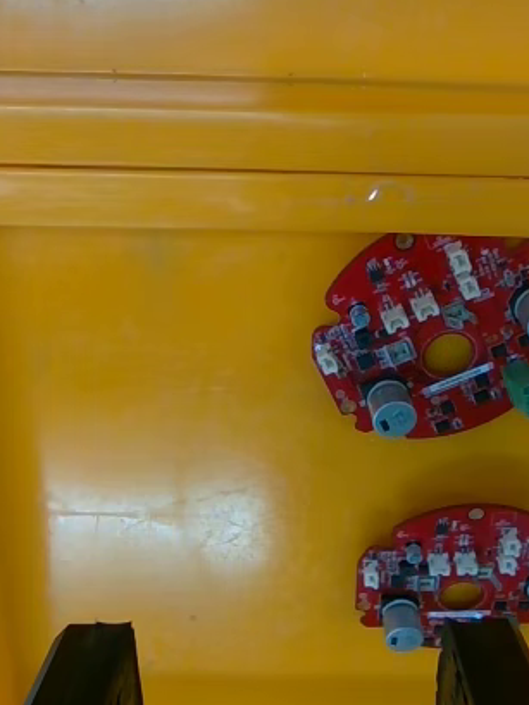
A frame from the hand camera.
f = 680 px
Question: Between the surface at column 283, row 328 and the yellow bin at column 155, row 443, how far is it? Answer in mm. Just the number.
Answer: 71

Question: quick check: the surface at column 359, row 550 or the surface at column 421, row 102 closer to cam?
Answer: surface at column 421, row 102

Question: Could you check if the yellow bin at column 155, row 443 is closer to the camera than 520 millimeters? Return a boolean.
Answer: true

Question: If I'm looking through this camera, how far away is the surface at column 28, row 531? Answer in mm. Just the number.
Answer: 295

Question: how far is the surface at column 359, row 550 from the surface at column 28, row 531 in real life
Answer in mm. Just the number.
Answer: 141

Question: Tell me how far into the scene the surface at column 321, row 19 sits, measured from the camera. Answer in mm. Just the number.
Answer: 211

